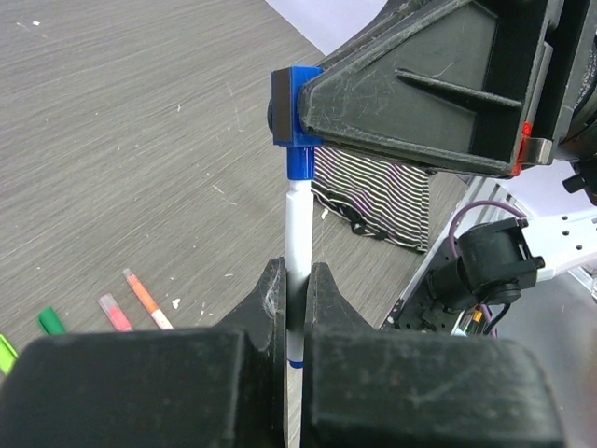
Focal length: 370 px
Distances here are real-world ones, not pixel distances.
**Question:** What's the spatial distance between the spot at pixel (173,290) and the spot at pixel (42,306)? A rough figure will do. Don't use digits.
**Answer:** five inches

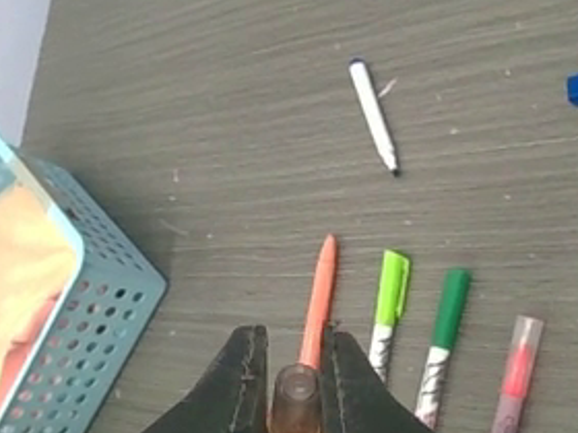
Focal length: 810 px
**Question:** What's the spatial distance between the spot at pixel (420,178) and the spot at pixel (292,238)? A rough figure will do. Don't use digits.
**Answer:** four inches

